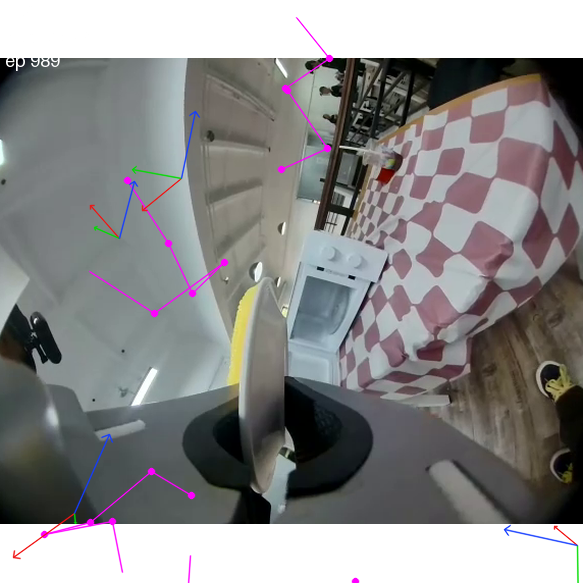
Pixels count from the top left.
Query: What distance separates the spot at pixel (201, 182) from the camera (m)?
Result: 1.15 m
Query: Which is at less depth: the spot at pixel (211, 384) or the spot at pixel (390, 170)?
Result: the spot at pixel (390, 170)
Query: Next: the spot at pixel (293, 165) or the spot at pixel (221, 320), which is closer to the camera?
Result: the spot at pixel (221, 320)
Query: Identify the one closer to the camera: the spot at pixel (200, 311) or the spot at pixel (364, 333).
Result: the spot at pixel (364, 333)
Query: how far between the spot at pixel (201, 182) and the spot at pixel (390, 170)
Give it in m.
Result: 1.52 m
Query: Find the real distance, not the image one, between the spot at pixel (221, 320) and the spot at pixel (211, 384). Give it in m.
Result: 1.62 m
